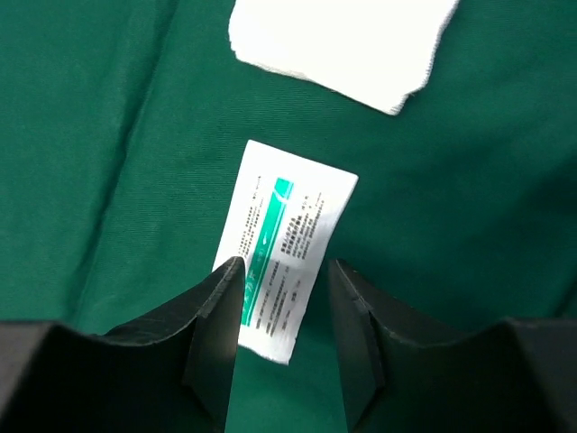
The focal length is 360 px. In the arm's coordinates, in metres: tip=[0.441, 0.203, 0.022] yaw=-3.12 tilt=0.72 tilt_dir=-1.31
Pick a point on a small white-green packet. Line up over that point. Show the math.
Small white-green packet: at (293, 234)
Going straight down, the gripper lands at: (283, 254)
Error right in the picture ~ 0.004 m
Error up in the picture ~ 0.009 m
Picture right, in the arm's axes = (cos(yaw), sin(yaw)) = (cos(-3.12), sin(-3.12)) = (-1.000, -0.022)
Picture up, in the arm's axes = (-sin(yaw), cos(yaw)) = (0.022, -1.000)
Move = error right * picture right + error up * picture up = 0.004 * (-1.000, -0.022) + 0.009 * (0.022, -1.000) = (-0.004, -0.009) m
New position = tip + move = (0.441, 0.203) + (-0.004, -0.009) = (0.437, 0.194) m
Length of the move = sqrt((-0.004)**2 + (-0.009)**2) = 0.010 m
Lined up to begin with (within 0.02 m)? 0.010 < 0.02, so yes
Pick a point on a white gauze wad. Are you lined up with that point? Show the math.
White gauze wad: at (343, 41)
Going straight down, the gripper lands at: (283, 254)
Error right in the picture ~ 0.024 m
Error up in the picture ~ 0.085 m
Picture right, in the arm's axes = (cos(yaw), sin(yaw)) = (cos(-3.12), sin(-3.12)) = (-1.000, -0.022)
Picture up, in the arm's axes = (-sin(yaw), cos(yaw)) = (0.022, -1.000)
Move = error right * picture right + error up * picture up = 0.024 * (-1.000, -0.022) + 0.085 * (0.022, -1.000) = (-0.022, -0.086) m
New position = tip + move = (0.441, 0.203) + (-0.022, -0.086) = (0.419, 0.117) m
Length of the move = sqrt((-0.022)**2 + (-0.086)**2) = 0.089 m
Lined up (within 0.02 m)? 0.089 >= 0.02, so no
